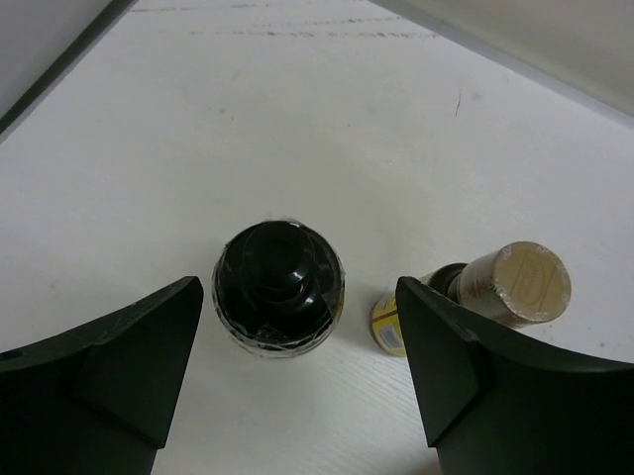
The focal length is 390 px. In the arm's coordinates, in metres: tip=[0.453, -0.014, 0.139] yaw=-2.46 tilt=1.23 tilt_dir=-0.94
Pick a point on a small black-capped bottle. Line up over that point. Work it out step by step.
Small black-capped bottle: at (278, 272)
Spot straight below the gripper: (297, 285)
Offset right in the image ≈ -0.009 m
Offset up in the image ≈ 0.001 m
Image right, in the arm's axes = (cos(yaw), sin(yaw)) = (cos(-2.46), sin(-2.46)) = (-0.777, -0.630)
Image up, in the arm's axes = (-sin(yaw), cos(yaw)) = (0.630, -0.777)
Move = offset right × image right + offset up × image up = -0.009 × (-0.777, -0.630) + 0.001 × (0.630, -0.777) = (0.008, 0.005) m
Goal = tip + move = (0.453, -0.014) + (0.008, 0.005) = (0.461, -0.009) m
Length of the move = √(0.008² + 0.005²) = 0.009 m
Lined up already (within 0.02 m)? 0.009 < 0.02, so yes
